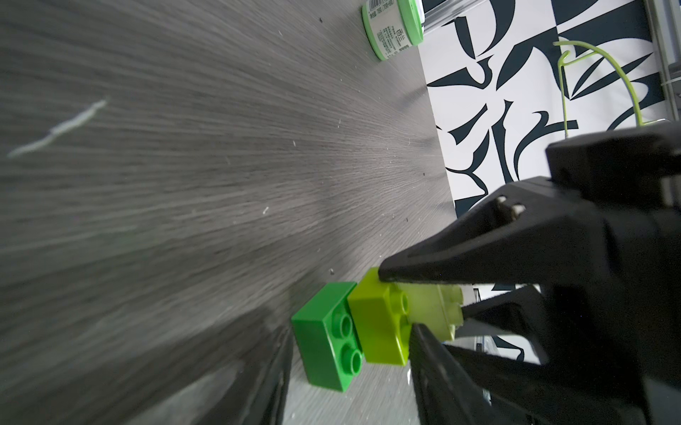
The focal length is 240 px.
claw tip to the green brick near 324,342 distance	1 centimetre
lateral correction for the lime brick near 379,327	Right
